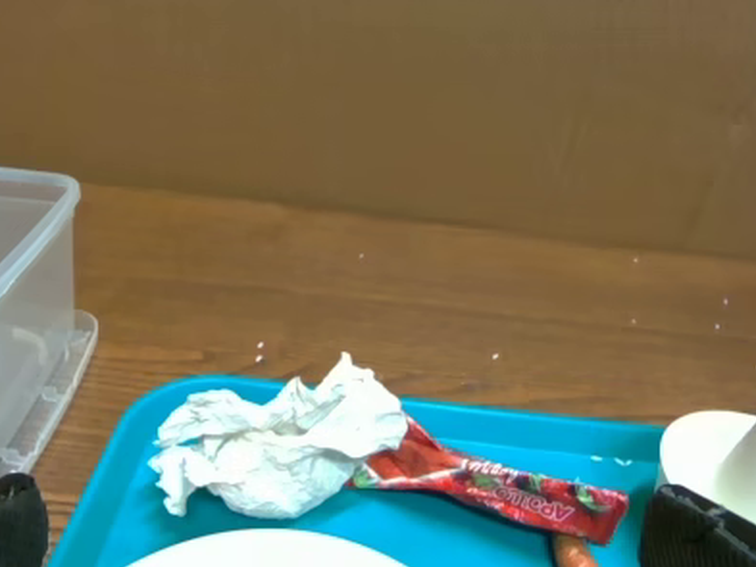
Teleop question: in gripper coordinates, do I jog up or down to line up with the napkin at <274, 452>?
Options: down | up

down

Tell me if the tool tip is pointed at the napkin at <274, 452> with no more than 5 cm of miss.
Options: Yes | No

No

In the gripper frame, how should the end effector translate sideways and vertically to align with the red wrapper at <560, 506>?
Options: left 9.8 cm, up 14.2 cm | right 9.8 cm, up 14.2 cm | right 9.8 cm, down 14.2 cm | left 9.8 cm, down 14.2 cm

right 9.8 cm, down 14.2 cm

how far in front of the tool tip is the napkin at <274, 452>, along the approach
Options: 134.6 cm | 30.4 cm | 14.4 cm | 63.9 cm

14.4 cm

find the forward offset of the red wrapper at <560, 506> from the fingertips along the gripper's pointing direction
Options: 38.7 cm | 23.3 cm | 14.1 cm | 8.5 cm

14.1 cm

